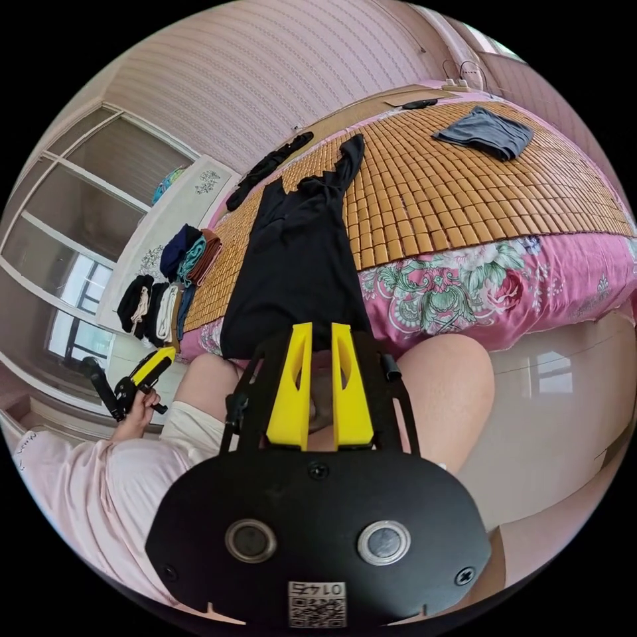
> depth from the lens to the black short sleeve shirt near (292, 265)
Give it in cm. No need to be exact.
approximately 42 cm
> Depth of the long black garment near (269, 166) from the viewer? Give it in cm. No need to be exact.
approximately 94 cm
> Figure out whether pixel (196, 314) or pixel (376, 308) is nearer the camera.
pixel (376, 308)
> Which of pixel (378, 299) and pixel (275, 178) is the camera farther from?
pixel (275, 178)
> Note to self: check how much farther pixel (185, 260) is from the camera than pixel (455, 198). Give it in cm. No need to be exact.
approximately 51 cm
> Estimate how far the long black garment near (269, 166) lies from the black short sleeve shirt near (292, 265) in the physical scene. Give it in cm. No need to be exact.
approximately 108 cm
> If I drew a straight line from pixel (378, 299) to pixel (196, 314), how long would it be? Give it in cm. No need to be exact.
approximately 83 cm
